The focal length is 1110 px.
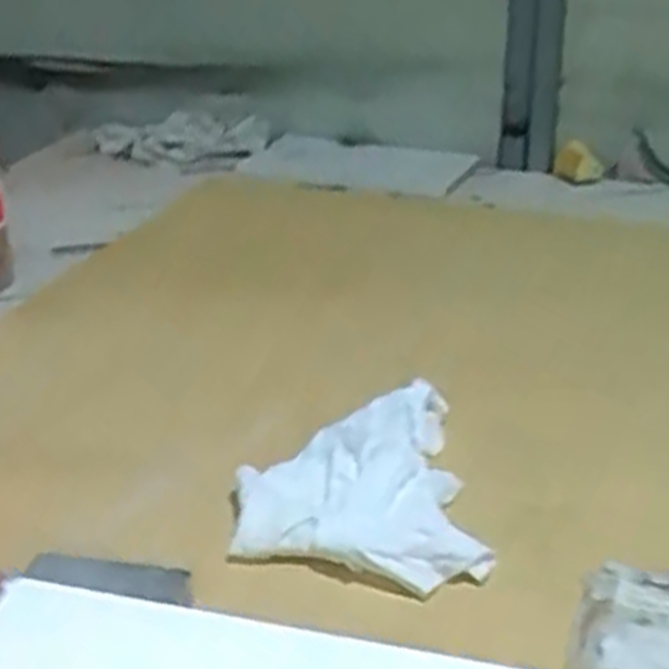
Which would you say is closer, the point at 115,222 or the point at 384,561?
the point at 384,561

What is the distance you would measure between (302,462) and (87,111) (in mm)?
1007

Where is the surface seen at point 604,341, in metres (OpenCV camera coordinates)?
(0.245, 0.007, 1.011)

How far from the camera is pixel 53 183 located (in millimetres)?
1586

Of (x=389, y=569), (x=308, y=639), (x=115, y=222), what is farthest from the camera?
(x=115, y=222)

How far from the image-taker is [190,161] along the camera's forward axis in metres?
1.56

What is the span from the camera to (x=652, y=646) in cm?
47.2

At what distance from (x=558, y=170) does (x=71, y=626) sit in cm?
113.4

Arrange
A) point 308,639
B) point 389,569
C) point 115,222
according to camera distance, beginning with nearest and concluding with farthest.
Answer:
point 308,639
point 389,569
point 115,222

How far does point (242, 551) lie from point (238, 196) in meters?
0.73

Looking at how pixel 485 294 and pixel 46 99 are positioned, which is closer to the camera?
pixel 485 294

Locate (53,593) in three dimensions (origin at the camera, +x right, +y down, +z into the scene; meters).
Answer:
(-0.105, 0.096, 0.406)

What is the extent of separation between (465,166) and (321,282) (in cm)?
29.8

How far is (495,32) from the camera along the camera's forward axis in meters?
1.43

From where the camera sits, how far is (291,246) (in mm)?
1274

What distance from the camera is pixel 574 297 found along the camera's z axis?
107.8 centimetres

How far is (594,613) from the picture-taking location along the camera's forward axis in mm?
510

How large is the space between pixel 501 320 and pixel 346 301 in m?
0.18

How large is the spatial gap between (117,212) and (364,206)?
1.191 ft

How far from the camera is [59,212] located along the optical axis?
1.53 meters

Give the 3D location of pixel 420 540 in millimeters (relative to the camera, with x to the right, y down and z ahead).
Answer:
(54, 128, 684)

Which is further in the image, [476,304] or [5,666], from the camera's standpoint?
[476,304]

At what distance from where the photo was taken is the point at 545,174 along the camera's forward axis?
1.44 m
